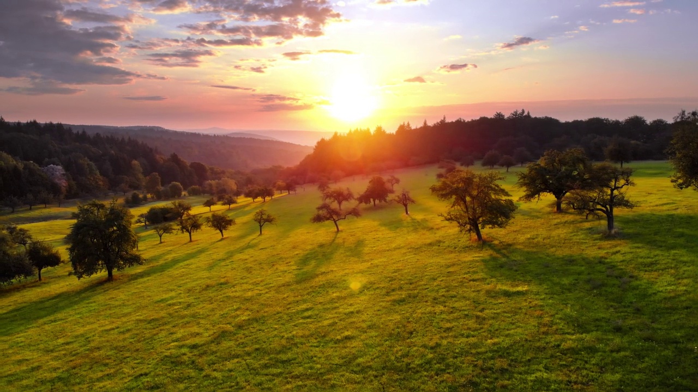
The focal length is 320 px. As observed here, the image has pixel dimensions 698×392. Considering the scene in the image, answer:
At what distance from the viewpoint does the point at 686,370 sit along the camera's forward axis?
50.5ft

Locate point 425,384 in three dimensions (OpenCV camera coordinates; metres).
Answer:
(4.10, 10.15, 17.08)

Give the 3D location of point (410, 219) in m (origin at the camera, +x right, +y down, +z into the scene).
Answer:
(11.59, 4.34, 59.38)

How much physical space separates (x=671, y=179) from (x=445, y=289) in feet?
97.6

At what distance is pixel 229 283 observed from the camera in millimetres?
37000

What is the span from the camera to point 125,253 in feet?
144

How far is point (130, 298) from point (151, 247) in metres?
32.8

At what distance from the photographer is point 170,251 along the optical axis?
59.1m

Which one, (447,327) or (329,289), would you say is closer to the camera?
(447,327)

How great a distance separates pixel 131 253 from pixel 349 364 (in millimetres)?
39522

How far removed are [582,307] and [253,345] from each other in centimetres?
2308

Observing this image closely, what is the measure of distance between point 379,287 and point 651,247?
81.4 ft

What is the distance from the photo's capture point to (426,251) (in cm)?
3925

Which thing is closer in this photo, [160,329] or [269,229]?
[160,329]

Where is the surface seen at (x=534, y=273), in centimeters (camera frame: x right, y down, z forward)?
(1649, 685, 2817)

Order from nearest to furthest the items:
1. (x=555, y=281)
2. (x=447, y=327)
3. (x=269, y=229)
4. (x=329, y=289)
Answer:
(x=447, y=327) < (x=555, y=281) < (x=329, y=289) < (x=269, y=229)

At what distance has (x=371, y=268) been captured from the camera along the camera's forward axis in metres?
36.3

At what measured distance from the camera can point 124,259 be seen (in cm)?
4356

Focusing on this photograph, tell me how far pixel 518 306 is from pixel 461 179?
19.5 m

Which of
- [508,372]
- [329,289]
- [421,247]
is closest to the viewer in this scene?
[508,372]

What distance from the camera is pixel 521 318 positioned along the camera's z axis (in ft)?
71.1

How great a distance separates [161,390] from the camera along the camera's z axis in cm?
1912

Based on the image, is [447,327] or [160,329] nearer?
[447,327]
